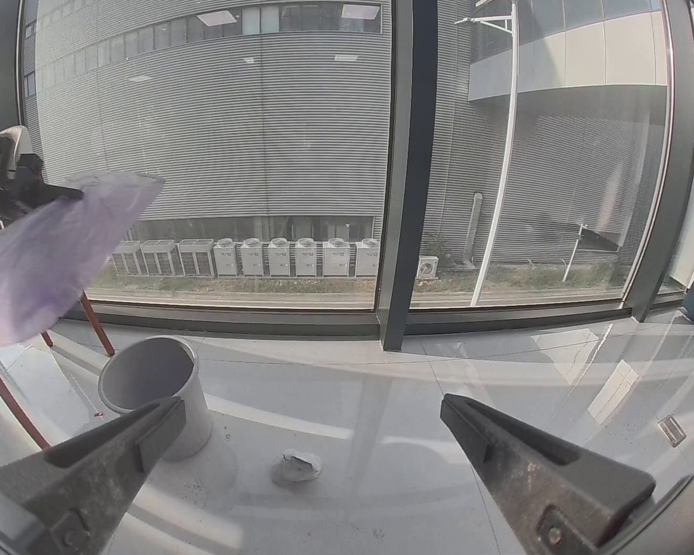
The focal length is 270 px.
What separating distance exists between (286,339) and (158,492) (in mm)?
613

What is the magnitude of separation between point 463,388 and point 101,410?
3.556 feet

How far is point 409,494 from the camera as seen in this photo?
513 mm

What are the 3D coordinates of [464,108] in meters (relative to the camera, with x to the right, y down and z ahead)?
(0.369, -0.504, 0.724)

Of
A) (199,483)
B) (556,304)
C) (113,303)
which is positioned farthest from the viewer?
(556,304)

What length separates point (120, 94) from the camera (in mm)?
590

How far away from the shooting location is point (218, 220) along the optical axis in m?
0.830

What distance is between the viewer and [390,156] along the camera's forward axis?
78.4 centimetres

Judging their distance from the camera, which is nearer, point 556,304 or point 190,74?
point 190,74

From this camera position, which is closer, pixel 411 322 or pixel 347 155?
pixel 347 155

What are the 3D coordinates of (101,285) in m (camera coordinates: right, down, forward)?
(-1.032, 0.046, 0.887)

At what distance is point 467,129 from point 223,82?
0.749 m

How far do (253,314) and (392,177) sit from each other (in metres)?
0.672

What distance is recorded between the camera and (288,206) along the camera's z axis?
834 mm

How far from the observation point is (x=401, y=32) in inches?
22.44

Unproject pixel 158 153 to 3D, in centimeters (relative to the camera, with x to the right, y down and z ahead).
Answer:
(-59.7, -39.6, 70.2)

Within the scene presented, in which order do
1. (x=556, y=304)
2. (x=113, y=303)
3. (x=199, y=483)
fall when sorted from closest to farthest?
(x=199, y=483) < (x=113, y=303) < (x=556, y=304)

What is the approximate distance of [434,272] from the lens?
3.195 feet

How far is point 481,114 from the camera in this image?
0.735 metres

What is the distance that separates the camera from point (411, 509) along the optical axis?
0.482m

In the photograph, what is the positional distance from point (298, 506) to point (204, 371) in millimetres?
498

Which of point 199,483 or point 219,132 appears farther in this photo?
point 219,132

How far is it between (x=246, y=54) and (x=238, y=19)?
11.7 cm
